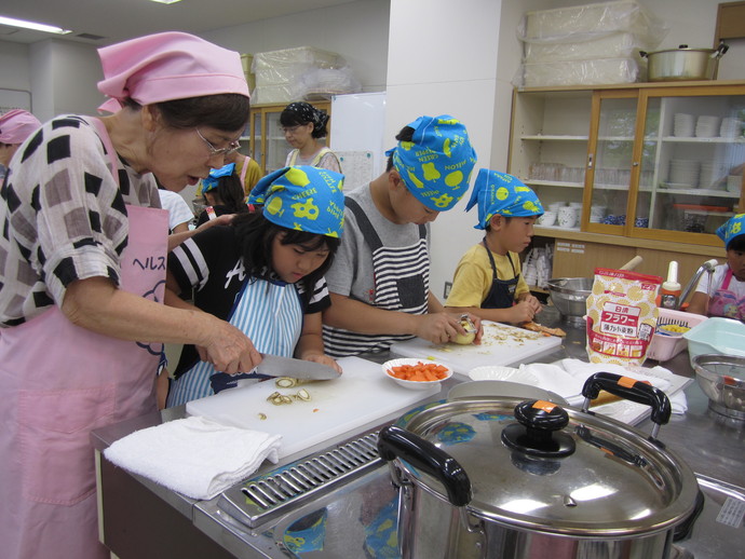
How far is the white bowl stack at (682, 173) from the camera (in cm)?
375.6
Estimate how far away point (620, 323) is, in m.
1.454
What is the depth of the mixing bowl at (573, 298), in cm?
205.1
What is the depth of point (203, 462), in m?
0.870
